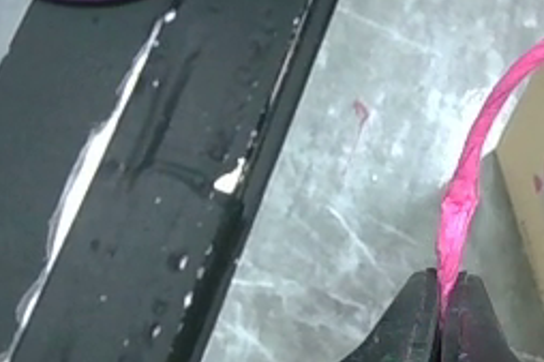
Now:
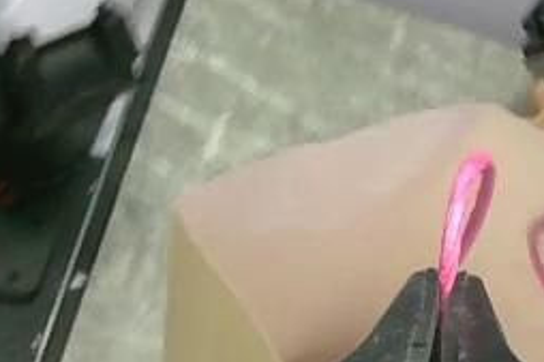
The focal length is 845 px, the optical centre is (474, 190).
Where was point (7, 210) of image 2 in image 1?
out of view
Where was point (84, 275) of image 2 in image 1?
out of view
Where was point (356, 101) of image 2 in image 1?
out of view
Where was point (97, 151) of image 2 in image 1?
out of view
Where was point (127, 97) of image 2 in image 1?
out of view
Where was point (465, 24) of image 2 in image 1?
out of view
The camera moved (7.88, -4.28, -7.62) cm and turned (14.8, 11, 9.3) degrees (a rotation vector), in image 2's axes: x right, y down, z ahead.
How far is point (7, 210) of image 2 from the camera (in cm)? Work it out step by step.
Match in image 1: out of view, so can't triangulate
Depth ≈ 51.5 cm
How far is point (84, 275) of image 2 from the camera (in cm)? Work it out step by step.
Match in image 1: out of view, so can't triangulate
Depth ≈ 52.3 cm
